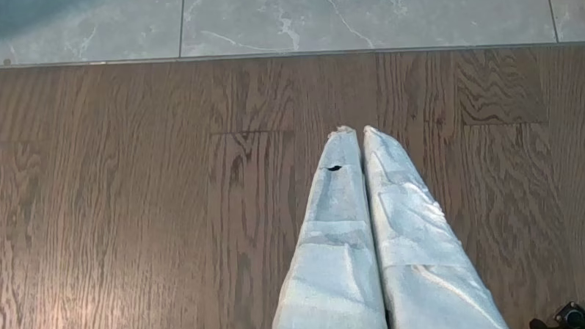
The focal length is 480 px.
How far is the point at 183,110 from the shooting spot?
0.772 m

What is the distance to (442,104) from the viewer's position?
2.452ft

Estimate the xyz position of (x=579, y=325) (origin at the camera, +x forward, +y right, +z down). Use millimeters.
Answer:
(577, 360, 203)

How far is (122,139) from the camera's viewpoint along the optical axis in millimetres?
763

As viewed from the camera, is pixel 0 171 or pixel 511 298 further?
pixel 0 171

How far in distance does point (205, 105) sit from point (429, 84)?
1.183 ft

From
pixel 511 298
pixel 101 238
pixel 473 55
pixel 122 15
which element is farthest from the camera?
pixel 122 15

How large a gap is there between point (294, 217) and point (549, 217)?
0.378 meters

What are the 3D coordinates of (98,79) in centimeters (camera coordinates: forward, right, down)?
(79.7, -31.7, -13.8)

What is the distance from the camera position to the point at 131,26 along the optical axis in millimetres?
825

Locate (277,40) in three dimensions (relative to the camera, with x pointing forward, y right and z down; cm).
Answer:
(80.0, -2.5, -20.7)

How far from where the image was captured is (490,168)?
2.341ft

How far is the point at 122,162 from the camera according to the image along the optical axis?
75.1 centimetres

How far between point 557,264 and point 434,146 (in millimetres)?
245

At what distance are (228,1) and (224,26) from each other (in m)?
0.049

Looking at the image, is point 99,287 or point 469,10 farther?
point 469,10

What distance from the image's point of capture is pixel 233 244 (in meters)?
0.704

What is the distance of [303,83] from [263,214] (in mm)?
222

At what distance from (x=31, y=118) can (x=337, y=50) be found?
504mm

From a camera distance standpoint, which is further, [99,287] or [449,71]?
[449,71]

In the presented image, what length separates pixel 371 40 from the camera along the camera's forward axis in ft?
2.586

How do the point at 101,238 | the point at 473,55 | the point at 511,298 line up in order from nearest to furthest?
the point at 511,298 → the point at 101,238 → the point at 473,55

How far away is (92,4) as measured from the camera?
84.2cm
